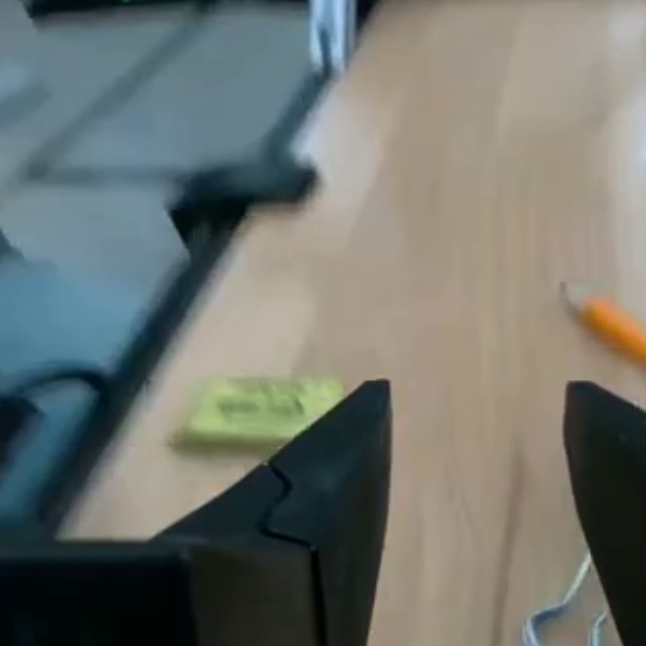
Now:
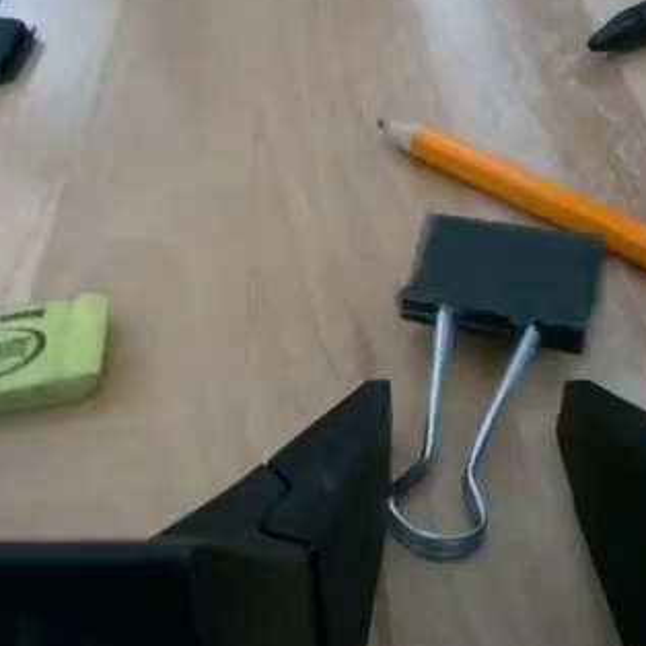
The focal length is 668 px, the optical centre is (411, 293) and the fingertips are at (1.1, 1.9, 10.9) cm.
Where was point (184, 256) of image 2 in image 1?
[398, 367]
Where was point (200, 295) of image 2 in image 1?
[406, 400]
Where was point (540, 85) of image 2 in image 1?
out of view
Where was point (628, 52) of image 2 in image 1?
out of view
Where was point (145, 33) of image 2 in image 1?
[396, 185]
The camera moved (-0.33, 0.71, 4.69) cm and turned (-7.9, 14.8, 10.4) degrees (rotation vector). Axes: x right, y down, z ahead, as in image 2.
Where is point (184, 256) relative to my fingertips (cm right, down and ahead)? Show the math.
In image 1: (398, 367)
Lens distortion: small
Corrected for the turn = (398, 367) rotated by (7.9, -14.8, -10.4) degrees = (228, 293)
Disparity in x = 228 - 184 = 44 px
Pixels from centre = 228 - 411 = -183 px
Depth = (focal length × move right - pixels from centre × move ahead) / disparity = (668 × (-0.33) - (-183) × 4.69) / 44 = (-220.44 - (-858.27)) / 44 = 637.83 / 44 = 14.5 cm
Right of the camera = (x - centre x) × depth / focal length = (184 - 411) × 14.5 / 668 = -4.9 cm
Down from the camera = (y - centre y) × depth / focal length = (256 - 293) × 14.5 / 668 = -0.8 cm
From the fingertips = (right, down, depth) - fingertips = (-4.9, -0.8, 14.5) - (1.1, 1.9, 10.9) = (-6.0, -2.7, 3.6) cm
Would closing now pinch that exact spot? no
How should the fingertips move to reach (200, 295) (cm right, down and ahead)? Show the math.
In image 1: (406, 400)
Lens distortion: small
Corrected for the turn = (406, 400) rotated by (7.9, -14.8, -10.4) degrees = (243, 324)
Disparity in x = 243 - 200 = 43 px
Pixels from centre = 243 - 411 = -168 px
Depth = (focal length × move right - pixels from centre × move ahead) / disparity = (668 × (-0.33) - (-168) × 4.69) / 43 = (-220.44 - (-787.92)) / 43 = 567.48 / 43 = 13.2 cm
Right of the camera = (x - centre x) × depth / focal length = (200 - 411) × 13.2 / 668 = -4.2 cm
Down from the camera = (y - centre y) × depth / focal length = (295 - 293) × 13.2 / 668 = 0.0 cm
From the fingertips = (right, down, depth) - fingertips = (-4.2, 0.0, 13.2) - (1.1, 1.9, 10.9) = (-5.3, -1.9, 2.3) cm
Would closing now pinch that exact spot? no
